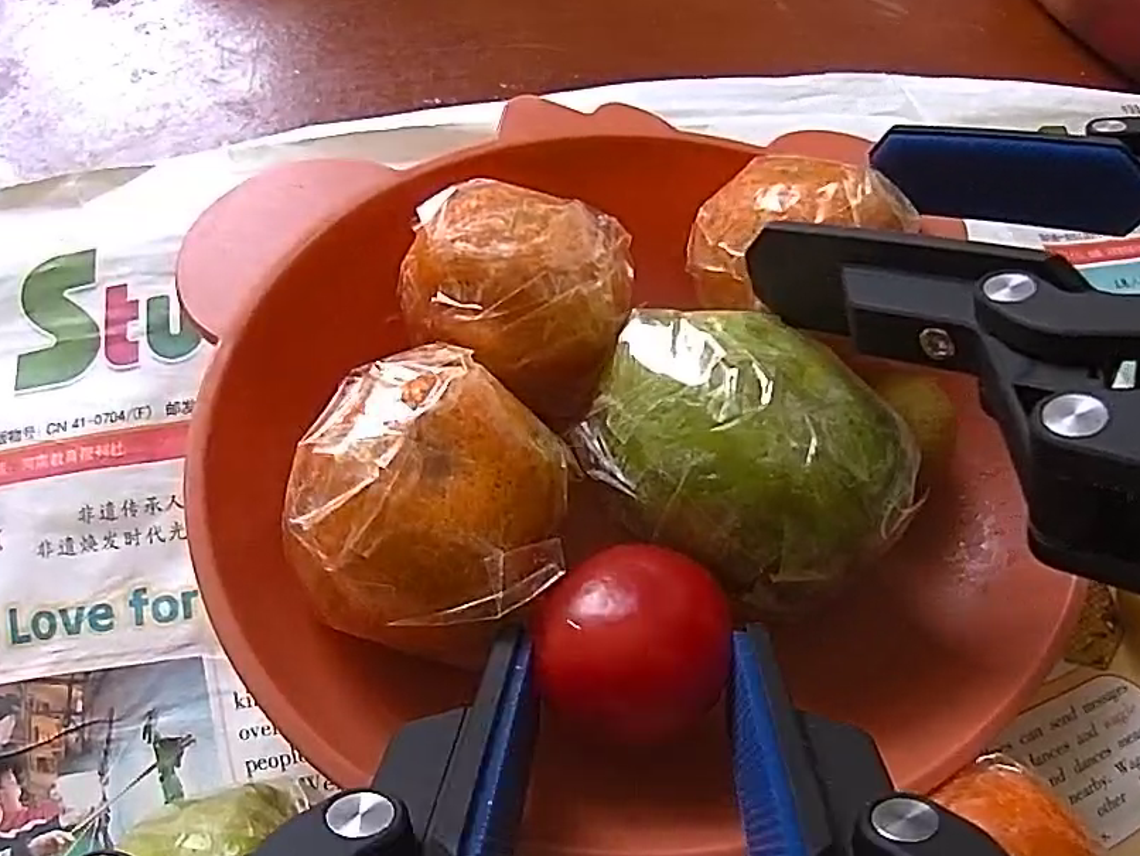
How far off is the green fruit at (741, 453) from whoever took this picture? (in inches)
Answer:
Somewhere near 4.8 inches.
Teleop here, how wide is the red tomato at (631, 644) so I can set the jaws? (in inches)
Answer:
I'd estimate 1.0 inches.
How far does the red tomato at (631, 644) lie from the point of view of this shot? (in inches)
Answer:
Estimated at 4.4 inches.
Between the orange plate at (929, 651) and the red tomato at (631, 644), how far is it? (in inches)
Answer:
Around 2.6 inches, point to point.
